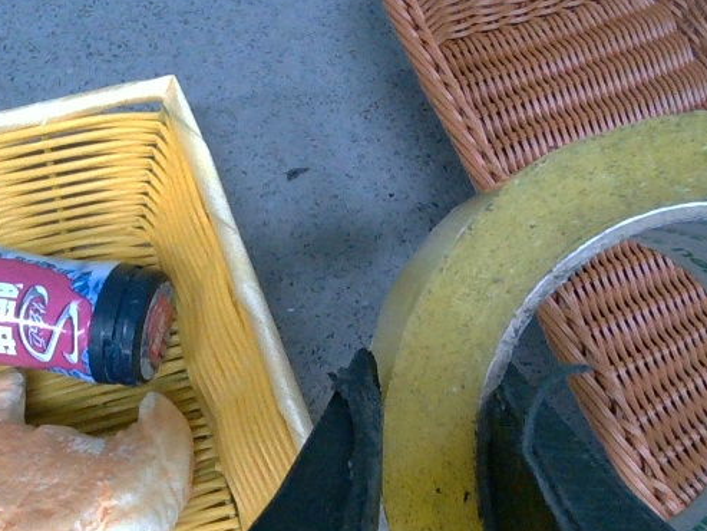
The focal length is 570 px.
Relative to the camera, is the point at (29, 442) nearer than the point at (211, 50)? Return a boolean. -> True
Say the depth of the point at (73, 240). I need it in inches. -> 10.5 inches.
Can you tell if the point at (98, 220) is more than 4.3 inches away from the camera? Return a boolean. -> True
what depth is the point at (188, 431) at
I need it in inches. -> 9.3 inches.
